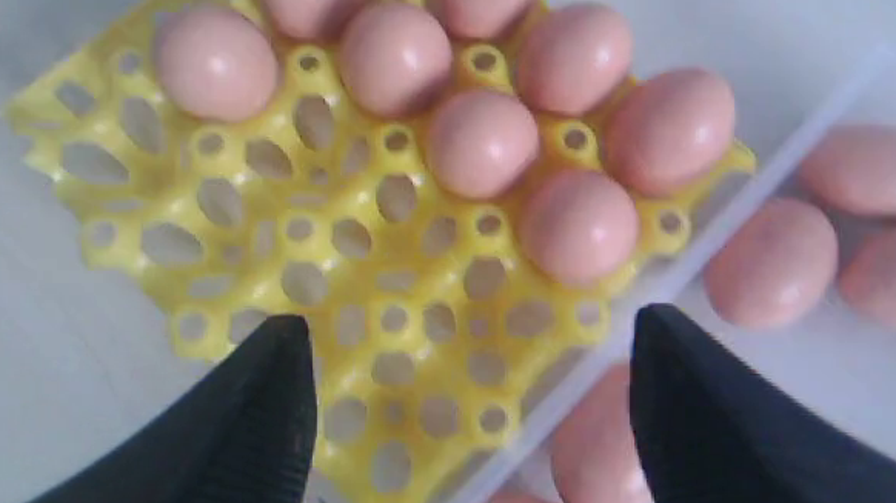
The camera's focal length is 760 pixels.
If x-coordinates increased from the right edge toward the left edge, would the tray eggs near [479, 142] have a lower x-coordinate than the box eggs near [772, 262]?
no
If the box eggs near [772, 262] had been mistakenly moved to exactly where the tray eggs near [479, 142] is, which way would it need to go back in the image, left or right?
right
